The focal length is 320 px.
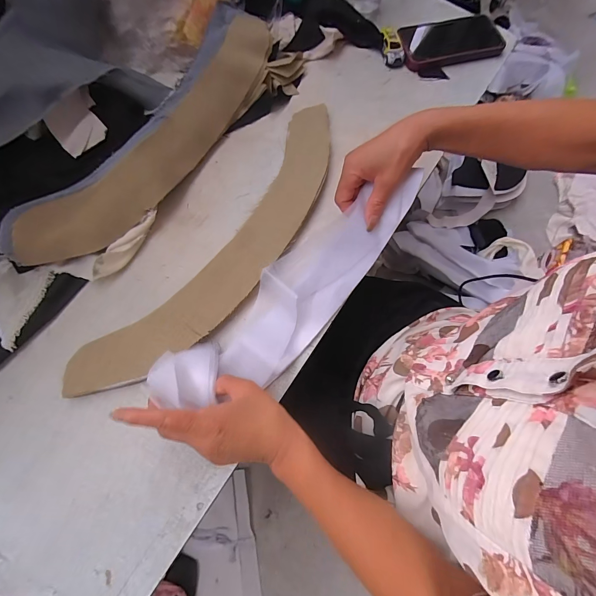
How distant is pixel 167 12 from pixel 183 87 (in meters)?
0.122

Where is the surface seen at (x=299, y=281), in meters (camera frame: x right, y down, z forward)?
(0.002, -0.019, 0.377)

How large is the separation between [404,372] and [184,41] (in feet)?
1.820

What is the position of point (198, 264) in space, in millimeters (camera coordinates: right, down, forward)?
(-125, -42, 399)

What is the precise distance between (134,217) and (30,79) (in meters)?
0.186

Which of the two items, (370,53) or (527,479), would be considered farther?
(370,53)

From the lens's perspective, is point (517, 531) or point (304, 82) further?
point (304, 82)

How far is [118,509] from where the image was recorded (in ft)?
1.049

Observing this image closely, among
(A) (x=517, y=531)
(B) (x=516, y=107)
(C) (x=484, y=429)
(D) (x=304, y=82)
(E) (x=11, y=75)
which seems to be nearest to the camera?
(A) (x=517, y=531)

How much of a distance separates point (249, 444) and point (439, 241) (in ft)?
2.508

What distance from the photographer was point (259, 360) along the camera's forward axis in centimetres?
35.5

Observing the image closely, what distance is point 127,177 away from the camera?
1.226 ft

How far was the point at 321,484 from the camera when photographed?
285 mm

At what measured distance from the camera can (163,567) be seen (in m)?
0.310

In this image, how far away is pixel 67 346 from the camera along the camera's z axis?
14.45 inches

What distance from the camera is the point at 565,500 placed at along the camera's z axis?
15.1 centimetres

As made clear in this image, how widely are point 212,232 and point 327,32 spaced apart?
0.365 metres

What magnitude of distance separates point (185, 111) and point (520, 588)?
0.535 m

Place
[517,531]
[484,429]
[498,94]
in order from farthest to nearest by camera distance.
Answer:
[498,94]
[484,429]
[517,531]

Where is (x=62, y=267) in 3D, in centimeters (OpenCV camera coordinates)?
(-27.7, -3.6, 37.3)

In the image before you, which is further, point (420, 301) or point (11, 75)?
point (420, 301)

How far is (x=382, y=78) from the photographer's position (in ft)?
1.647

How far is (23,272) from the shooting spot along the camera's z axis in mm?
378
